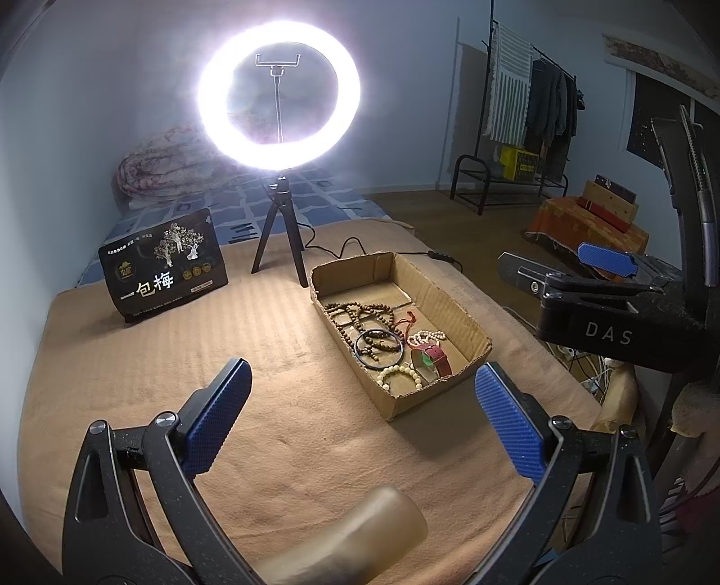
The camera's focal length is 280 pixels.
In this picture, how far from the camera is the spot at pixel (581, 321)? I need it in inches. No need to be exact. Spell it out.
Answer:
three inches
Report the depth value at the spot at pixel (528, 182). I need it in inches. No need to be exact. Spell it out.
Answer:
seventy-seven inches
Find the depth of the spot at pixel (285, 217). I need it in inches. No need to be exact. Spell it out.
Answer:
nineteen inches
Would the spot at pixel (390, 247) be more than 35 inches from the camera in this shot? Answer yes or no.
Answer:
no
Tell me whether the spot at pixel (265, 100) is closer to the camera than the spot at pixel (587, 231). Answer yes or no.
Answer:
yes
depth from camera for the spot at pixel (242, 99)
I need it in inches. No need to be exact. Spell it out.
Answer:
thirteen inches
